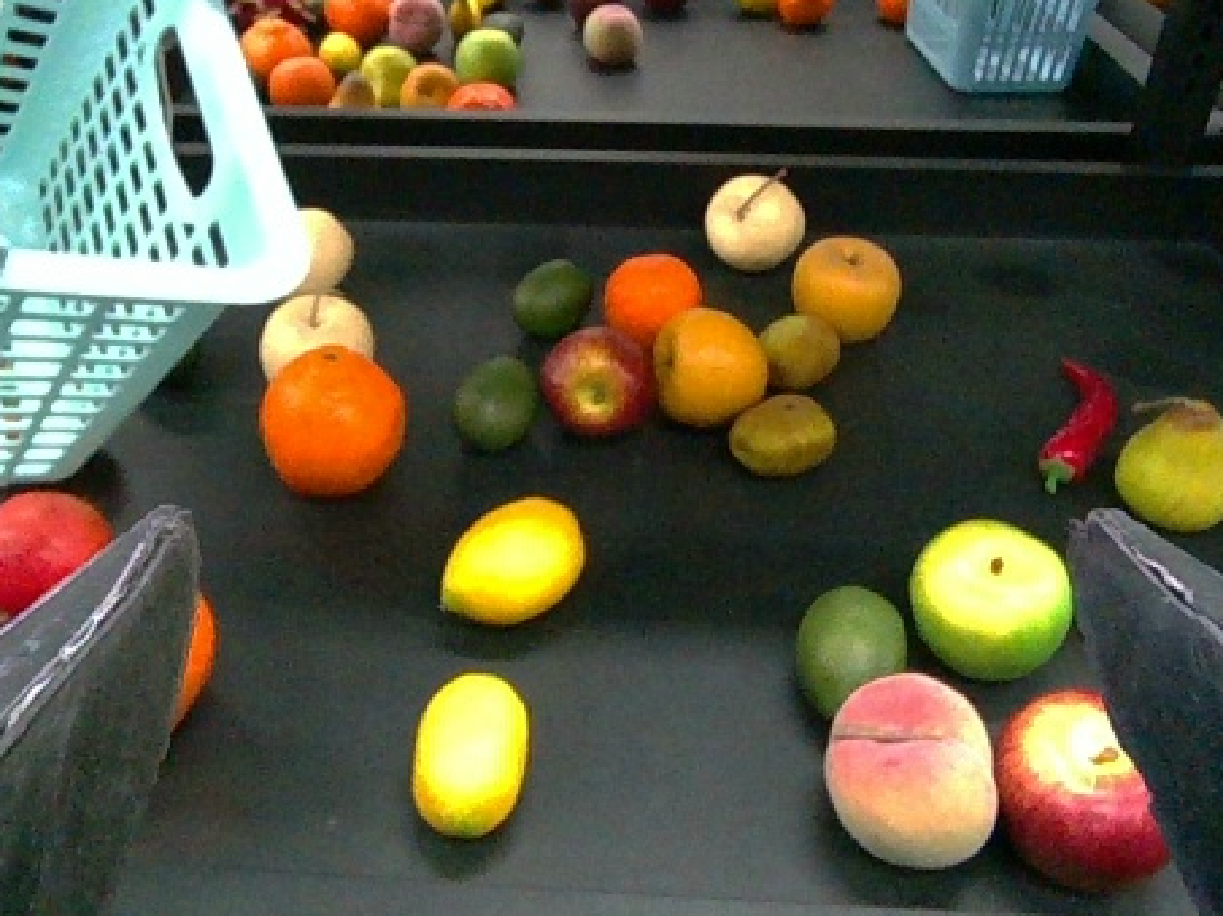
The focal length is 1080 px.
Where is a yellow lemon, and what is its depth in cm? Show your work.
Location: (519, 560)
Opposite edges: (440, 593), (583, 536)
Apparent size = √((583 - 440)² + (593 - 536)²) = 154 px
True size ≈ 9.0 cm
Depth = focal length × true size / apparent size = 1080 × 9.0 / 154 = 63.1 cm
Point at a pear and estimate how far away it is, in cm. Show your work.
Location: (1178, 463)
Opposite edges: (1181, 395), (1181, 533)
Apparent size = 533 - 395 = 138 px
True size ≈ 8.7 cm
Depth = focal length × true size / apparent size = 1080 × 8.7 / 138 = 68.1 cm
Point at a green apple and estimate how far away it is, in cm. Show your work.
Location: (992, 595)
Opposite edges: (990, 520), (990, 682)
Apparent size = 682 - 520 = 162 px
True size ≈ 8.7 cm
Depth = focal length × true size / apparent size = 1080 × 8.7 / 162 = 58.0 cm
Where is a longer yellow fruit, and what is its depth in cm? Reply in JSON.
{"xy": [473, 752], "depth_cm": 50.5}
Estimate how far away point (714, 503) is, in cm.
71.4
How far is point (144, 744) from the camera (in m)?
0.09
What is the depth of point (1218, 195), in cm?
99.8
